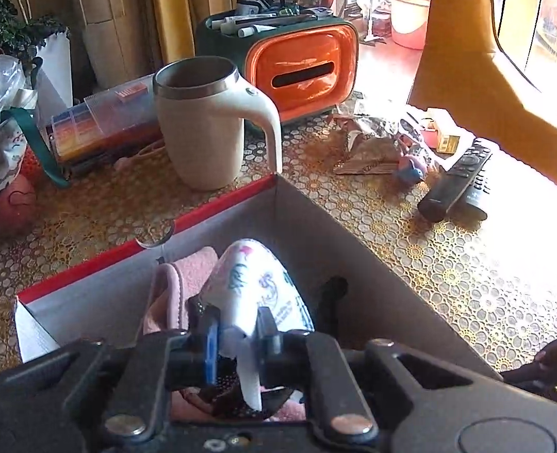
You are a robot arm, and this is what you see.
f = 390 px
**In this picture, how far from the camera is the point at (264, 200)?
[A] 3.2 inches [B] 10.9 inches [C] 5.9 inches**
B

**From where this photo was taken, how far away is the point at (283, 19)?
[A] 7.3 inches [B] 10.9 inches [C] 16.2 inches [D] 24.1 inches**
C

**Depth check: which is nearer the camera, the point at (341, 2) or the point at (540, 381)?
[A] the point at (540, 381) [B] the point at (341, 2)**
A

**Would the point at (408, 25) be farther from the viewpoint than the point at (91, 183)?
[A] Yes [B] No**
A

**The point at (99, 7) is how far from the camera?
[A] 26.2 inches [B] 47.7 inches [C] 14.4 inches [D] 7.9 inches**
B

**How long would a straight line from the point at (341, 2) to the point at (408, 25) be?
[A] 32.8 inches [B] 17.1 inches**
B

